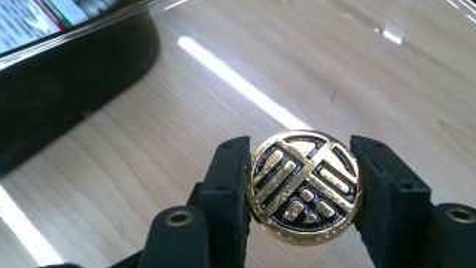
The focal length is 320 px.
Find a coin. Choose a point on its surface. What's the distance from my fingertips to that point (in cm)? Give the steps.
Where the fingertips would meet: at (297, 157), depth ≈ 11.2 cm
Coin: at (304, 189), depth ≈ 8.8 cm
Ahead = object depth − fingertip depth = 8.8 − 11.2 = -2.4 cm
Right of the fingertips ≈ 0.0 cm
Down from the fingertips ≈ 0.7 cm
Total distance = √(ahead² + right² + down²) = √((-2.4)² + 0.0² + 0.7²) = 2.5 cm
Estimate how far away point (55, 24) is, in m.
0.185
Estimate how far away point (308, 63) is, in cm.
24.1
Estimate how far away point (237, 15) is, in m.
0.261
